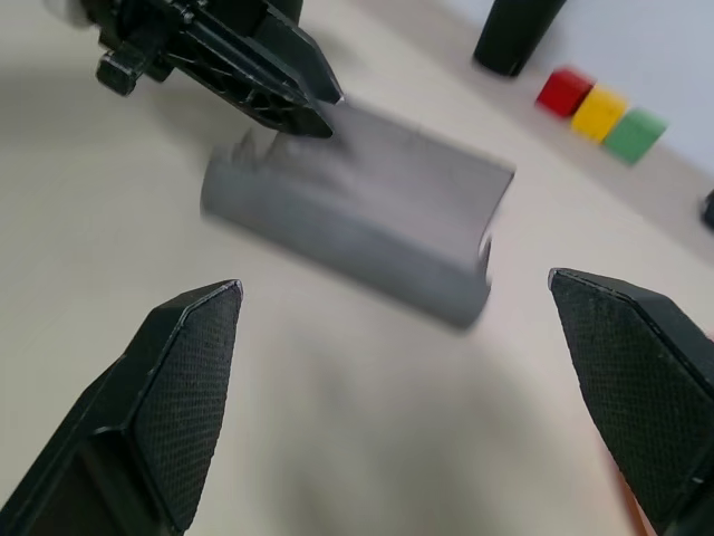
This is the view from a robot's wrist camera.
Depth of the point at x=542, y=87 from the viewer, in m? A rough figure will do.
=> 0.47 m.
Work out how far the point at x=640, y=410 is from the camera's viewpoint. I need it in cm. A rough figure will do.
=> Somewhere near 7 cm.
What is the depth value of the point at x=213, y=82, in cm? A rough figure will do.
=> Estimated at 21 cm.
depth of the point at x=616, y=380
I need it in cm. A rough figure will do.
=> About 8 cm from the camera.
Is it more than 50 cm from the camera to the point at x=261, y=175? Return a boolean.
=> false
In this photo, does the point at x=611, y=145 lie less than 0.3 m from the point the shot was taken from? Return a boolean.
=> false
